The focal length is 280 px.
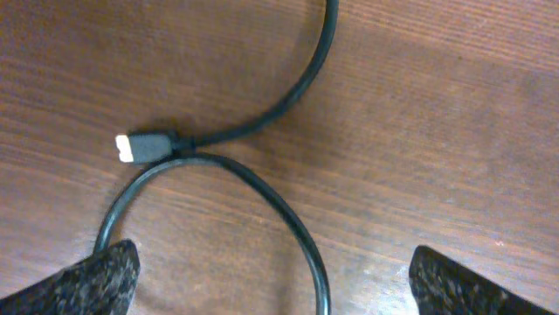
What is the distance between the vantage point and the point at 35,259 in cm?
14.3

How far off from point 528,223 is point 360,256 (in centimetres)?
8.4

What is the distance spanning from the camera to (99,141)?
0.14 metres

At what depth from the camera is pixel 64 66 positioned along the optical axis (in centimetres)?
13.9

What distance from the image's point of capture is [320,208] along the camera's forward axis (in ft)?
0.46

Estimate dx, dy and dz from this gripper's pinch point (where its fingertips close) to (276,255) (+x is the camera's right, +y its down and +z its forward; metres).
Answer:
(-0.001, 0.015, 0.045)

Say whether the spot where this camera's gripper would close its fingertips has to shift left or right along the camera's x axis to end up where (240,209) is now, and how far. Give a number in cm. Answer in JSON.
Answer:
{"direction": "left", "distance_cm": 1.9}

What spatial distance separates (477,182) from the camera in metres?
0.14

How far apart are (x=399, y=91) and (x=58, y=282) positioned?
0.14 m

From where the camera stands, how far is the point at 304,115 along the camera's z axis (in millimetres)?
138

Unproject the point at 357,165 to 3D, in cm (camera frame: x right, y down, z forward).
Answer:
(3.8, 0.4, 13.8)

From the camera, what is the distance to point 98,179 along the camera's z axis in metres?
0.14

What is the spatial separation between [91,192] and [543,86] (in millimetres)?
228

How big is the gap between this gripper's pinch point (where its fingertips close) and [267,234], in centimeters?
4.5

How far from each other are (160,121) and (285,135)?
0.06 meters

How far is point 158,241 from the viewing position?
14.1 centimetres

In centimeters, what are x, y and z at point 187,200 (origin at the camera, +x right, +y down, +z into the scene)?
(-4.6, 2.1, 14.0)

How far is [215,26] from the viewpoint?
137mm

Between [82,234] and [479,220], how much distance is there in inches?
7.78

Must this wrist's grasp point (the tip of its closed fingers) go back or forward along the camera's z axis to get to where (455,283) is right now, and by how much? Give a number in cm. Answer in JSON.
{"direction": "back", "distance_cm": 2.1}

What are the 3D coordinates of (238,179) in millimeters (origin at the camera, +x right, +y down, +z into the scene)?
(-20, 11, 139)

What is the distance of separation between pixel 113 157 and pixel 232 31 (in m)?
0.09
